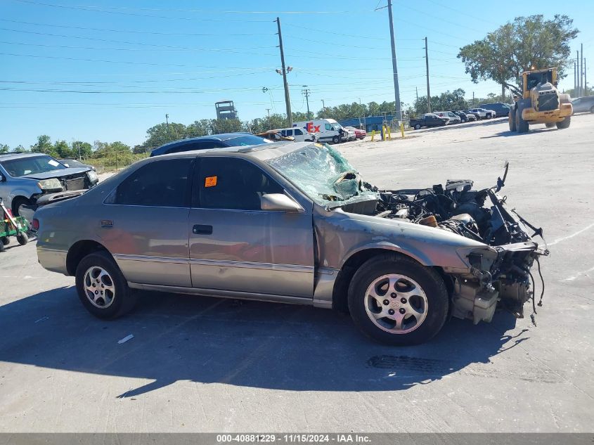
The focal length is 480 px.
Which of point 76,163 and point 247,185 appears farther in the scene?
point 76,163

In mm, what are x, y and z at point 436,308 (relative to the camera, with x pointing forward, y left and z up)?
(3699, -1079, -665)

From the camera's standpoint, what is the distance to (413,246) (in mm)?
3684

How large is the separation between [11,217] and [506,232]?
945cm

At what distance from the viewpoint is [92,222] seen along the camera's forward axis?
4.97 metres

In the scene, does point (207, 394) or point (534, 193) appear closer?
point (207, 394)

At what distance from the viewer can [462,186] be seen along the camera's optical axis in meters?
5.10

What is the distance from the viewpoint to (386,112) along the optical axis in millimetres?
67188

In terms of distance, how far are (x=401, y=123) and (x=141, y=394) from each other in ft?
121

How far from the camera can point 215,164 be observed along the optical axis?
4.58 metres

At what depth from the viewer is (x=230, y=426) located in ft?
10.2

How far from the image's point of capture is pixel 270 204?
395 centimetres

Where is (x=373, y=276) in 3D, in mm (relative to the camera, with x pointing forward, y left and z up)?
(3805, -611, -432)

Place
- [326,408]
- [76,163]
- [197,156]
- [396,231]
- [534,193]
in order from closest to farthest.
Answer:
[326,408], [396,231], [197,156], [534,193], [76,163]

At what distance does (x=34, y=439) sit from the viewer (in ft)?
10.5

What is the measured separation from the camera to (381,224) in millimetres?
3836

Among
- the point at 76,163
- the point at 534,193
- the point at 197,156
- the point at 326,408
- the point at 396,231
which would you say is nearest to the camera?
the point at 326,408

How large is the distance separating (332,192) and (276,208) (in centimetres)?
71

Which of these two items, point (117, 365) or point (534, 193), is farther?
point (534, 193)

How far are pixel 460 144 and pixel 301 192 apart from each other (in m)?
19.5

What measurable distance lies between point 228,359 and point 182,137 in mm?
45737

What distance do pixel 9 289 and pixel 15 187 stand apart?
5712 mm

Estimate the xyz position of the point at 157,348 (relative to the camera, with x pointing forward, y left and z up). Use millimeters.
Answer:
(4312, 1265, -1138)
